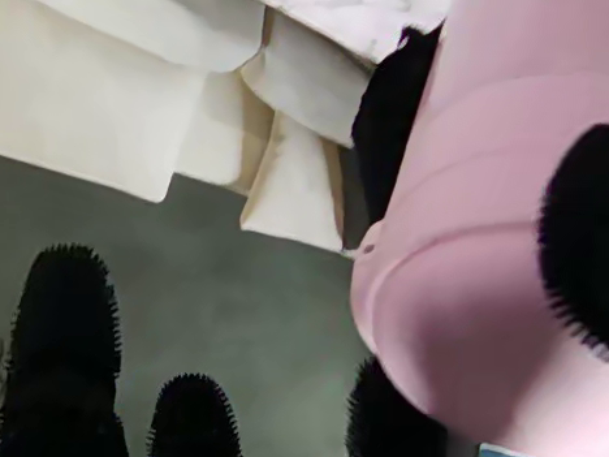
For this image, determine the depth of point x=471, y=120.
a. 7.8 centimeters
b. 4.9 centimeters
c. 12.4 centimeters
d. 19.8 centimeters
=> c
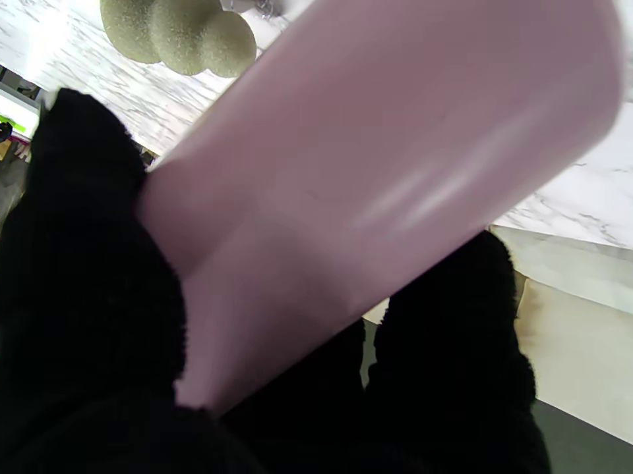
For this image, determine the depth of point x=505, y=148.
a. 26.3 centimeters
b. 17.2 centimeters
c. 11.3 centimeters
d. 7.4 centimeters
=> d
